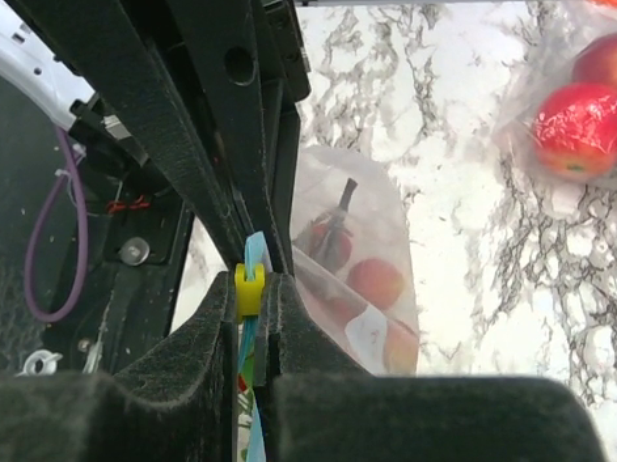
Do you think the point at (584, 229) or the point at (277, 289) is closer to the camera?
the point at (277, 289)

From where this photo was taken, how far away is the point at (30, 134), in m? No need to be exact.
0.59 meters

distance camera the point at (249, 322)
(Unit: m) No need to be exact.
0.12 meters

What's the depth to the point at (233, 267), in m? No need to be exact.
0.16 meters

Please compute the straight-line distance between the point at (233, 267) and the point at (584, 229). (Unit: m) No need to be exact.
0.41 meters

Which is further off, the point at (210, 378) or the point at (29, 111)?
the point at (29, 111)

